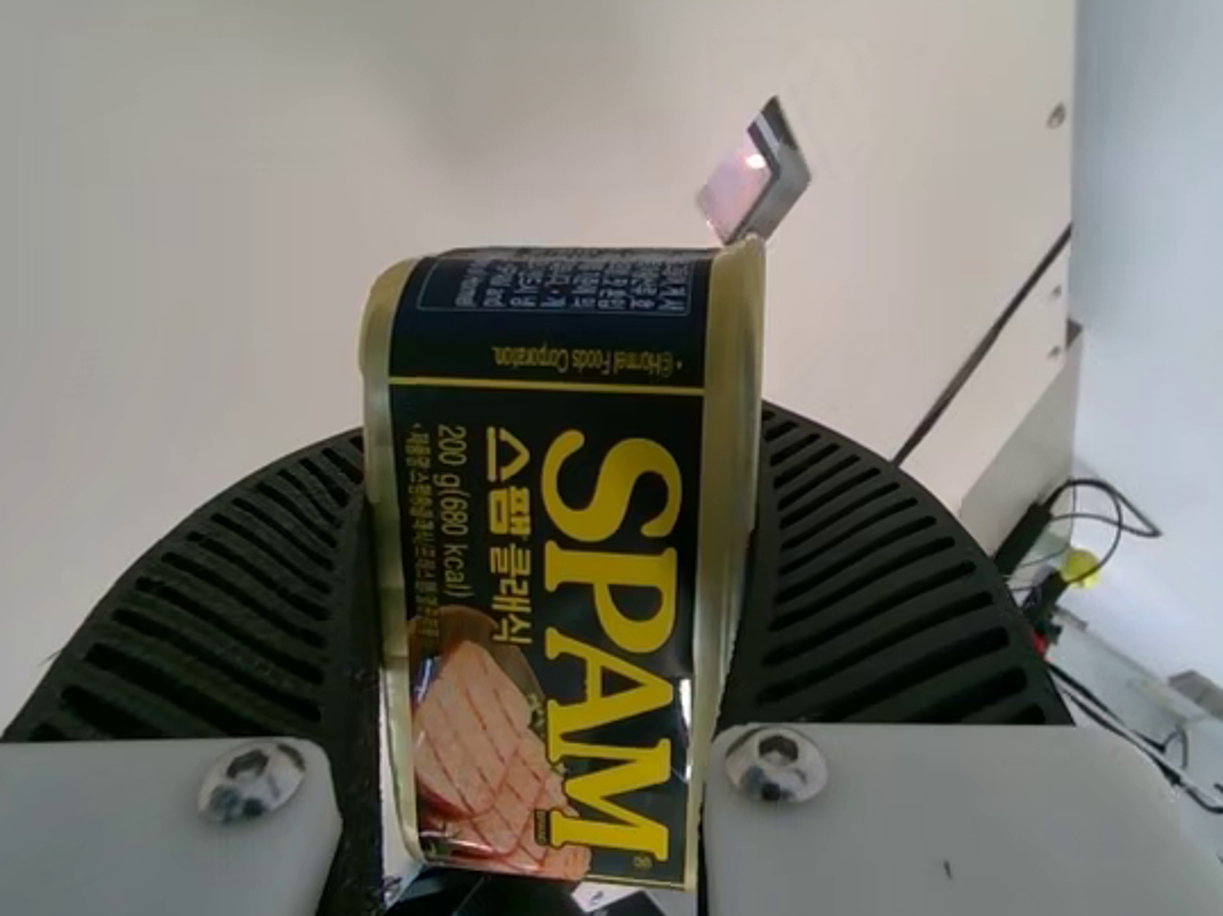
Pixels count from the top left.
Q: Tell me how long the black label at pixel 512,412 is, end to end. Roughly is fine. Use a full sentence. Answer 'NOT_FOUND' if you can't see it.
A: The true length of the black label at pixel 512,412, not its pixel size, is 3 inches.
